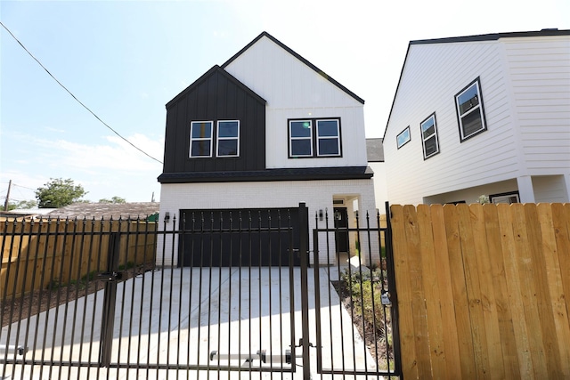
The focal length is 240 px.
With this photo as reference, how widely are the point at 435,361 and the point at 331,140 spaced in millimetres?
8371

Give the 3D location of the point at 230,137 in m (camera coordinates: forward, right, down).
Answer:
(9.90, -2.30, -2.20)

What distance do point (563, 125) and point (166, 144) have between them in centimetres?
1288

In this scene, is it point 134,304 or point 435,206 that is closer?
point 435,206

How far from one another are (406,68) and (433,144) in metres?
4.68

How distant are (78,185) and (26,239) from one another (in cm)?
4305

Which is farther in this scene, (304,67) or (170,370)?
(304,67)

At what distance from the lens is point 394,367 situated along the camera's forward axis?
2537 mm

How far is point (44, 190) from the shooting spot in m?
35.2

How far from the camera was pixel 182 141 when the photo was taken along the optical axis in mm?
9883

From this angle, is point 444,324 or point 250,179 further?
point 250,179

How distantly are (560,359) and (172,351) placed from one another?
4.49 metres

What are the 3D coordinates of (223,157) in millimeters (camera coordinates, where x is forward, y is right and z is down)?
(9719, -2546, -1319)

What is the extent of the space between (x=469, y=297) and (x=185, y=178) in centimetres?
901

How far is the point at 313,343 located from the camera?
11.4 feet

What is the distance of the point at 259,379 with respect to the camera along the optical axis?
2.71 metres

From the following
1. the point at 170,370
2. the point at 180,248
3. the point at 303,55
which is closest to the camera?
the point at 170,370

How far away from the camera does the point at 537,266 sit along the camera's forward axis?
2537 mm

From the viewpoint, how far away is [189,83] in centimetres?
1031

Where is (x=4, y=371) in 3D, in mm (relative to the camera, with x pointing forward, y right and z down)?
(2744, -3254, 2110)

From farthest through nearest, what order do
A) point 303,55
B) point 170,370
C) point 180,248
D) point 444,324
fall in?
point 303,55 → point 180,248 → point 170,370 → point 444,324

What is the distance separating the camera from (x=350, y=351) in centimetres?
322

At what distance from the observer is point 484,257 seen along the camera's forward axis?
8.43 feet
